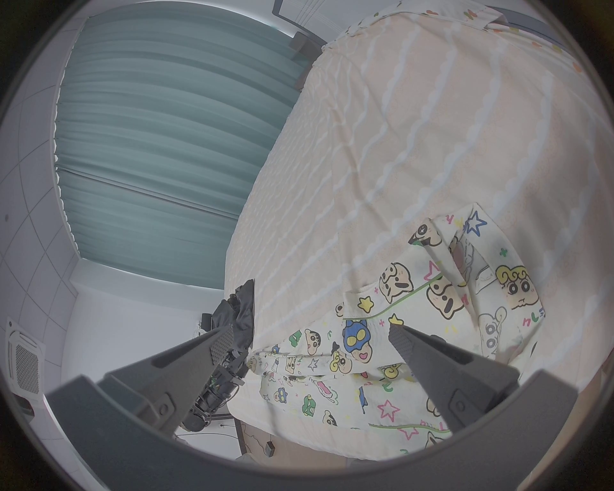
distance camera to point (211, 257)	215 centimeters
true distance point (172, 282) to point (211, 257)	97 centimeters
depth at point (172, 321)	201 centimeters
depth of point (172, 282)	223 centimeters
